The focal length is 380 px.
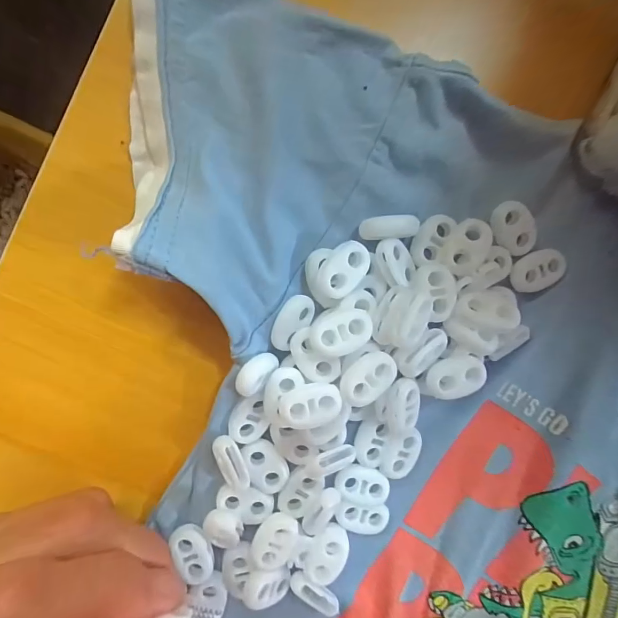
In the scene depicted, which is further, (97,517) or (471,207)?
(471,207)

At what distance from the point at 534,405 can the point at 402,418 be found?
0.209ft

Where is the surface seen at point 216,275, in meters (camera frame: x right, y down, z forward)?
(-0.030, -0.011, 0.123)

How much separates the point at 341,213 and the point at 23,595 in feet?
0.468

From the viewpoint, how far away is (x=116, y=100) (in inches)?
5.44

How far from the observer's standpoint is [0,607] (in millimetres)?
87

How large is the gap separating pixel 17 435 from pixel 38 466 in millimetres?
14

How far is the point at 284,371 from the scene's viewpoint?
5.56 inches

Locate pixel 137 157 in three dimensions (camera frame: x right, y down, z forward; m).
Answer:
(-0.063, -0.056, 0.139)

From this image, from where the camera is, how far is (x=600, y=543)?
0.561 ft

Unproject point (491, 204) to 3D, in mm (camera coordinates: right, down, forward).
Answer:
(73, -42, 151)

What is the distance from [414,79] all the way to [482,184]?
4.8 cm

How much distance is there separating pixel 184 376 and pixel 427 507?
0.116 metres

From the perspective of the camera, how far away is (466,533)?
164 millimetres

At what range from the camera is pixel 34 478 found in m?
0.147

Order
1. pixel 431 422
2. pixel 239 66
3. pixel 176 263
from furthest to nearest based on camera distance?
1. pixel 431 422
2. pixel 239 66
3. pixel 176 263

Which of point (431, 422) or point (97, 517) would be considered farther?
point (431, 422)

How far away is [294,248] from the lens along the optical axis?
142mm

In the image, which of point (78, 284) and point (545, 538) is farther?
point (545, 538)

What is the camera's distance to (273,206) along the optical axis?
5.38 inches

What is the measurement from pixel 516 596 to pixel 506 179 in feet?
0.584

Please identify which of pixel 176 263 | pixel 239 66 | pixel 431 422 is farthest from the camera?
pixel 431 422

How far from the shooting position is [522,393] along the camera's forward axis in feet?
0.527
